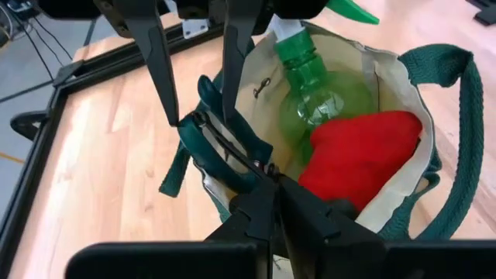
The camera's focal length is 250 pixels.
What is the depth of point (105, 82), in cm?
51.4
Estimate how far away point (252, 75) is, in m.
0.191
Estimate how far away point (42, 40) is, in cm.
299.7
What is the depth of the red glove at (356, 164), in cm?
16.1
